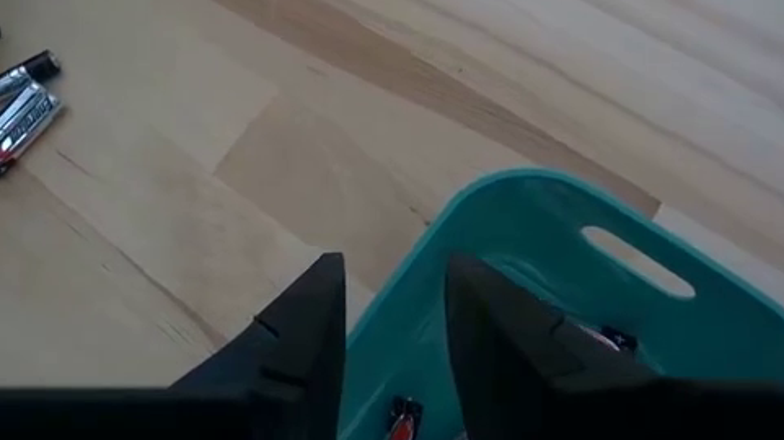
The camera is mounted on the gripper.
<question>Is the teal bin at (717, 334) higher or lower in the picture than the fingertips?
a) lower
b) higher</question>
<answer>a</answer>
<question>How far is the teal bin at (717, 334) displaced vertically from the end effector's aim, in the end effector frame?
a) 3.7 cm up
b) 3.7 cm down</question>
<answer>b</answer>
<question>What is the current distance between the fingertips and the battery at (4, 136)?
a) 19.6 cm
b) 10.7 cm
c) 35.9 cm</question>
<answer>a</answer>
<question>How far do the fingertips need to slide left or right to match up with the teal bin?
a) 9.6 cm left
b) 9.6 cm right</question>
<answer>b</answer>
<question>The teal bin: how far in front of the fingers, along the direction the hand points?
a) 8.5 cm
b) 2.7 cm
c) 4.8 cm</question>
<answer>b</answer>
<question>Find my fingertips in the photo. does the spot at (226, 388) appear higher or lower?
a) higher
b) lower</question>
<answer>b</answer>
